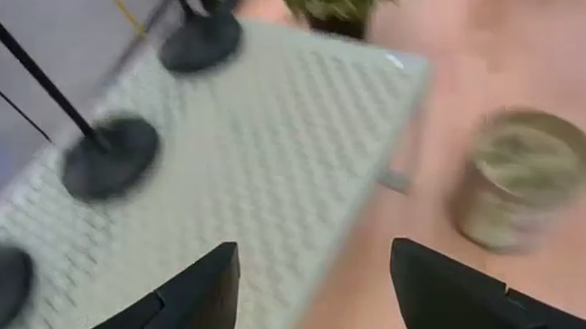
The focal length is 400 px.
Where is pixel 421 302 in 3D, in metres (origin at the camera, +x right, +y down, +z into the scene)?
(0.029, 0.031, 0.088)

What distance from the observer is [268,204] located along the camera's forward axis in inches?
8.71

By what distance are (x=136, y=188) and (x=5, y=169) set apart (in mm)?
1755

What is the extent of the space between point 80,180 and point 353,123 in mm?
172

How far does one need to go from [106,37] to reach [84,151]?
206.8cm

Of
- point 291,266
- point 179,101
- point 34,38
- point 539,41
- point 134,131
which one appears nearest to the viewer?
point 291,266

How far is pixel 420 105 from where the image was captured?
25.7 centimetres

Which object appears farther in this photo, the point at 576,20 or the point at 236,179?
the point at 576,20

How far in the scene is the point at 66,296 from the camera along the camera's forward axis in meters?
0.20

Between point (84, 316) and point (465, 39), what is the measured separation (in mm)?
464

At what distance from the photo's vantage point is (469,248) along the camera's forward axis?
325 millimetres

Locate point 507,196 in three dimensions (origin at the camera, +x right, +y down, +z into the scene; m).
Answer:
(0.142, 0.021, 0.266)

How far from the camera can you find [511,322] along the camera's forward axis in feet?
0.20

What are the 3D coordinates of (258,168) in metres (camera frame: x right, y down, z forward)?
(-0.021, 0.002, 0.236)

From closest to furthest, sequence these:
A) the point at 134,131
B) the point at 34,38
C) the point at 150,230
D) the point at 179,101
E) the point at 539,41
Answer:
the point at 150,230, the point at 134,131, the point at 179,101, the point at 539,41, the point at 34,38

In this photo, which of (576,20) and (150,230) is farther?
(576,20)

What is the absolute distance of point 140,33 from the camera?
6.525 ft

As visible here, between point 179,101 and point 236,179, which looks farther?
point 179,101

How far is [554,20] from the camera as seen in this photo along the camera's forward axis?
463 millimetres

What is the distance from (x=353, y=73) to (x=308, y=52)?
0.04 metres

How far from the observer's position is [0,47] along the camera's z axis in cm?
211.1

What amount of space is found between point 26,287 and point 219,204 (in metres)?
0.11

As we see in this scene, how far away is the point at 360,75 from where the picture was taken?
0.27 metres
